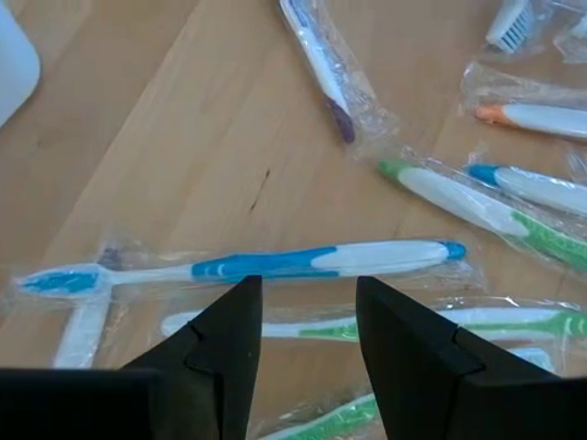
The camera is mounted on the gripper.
left or right from the gripper to the green-and-white toothbrush located at (459, 199): Right
vertical aim offset for the green-and-white toothbrush located at (459, 199), gripper frame: Up by 0.6 centimetres
the green-and-white toothbrush located at (459, 199) approach depth from the fingertips: 7.1 centimetres
